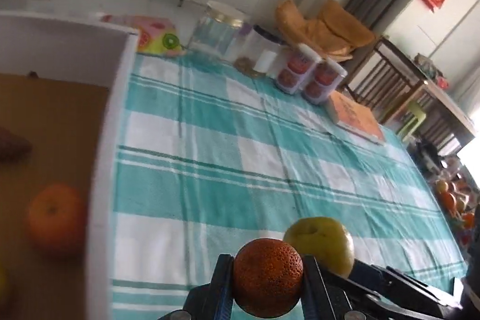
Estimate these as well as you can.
Which way should the camera pan to push the yellow-green fruit near <325, 239> out of the frame as quickly as possible: right or left?
left

Would the horizontal pixel coordinate of the centre be smaller than that of the yellow-green fruit near <325, 239>?
yes

Should the photographer's focus distance for the yellow-green fruit near <325, 239> be set farther or nearer compared with that for the small orange fruit near <269, 268>?
farther

If you moved straight from the lens to each object at the same pace, which trip, to the yellow-green fruit near <325, 239> or the small orange fruit near <269, 268>, would be quicker?
the small orange fruit

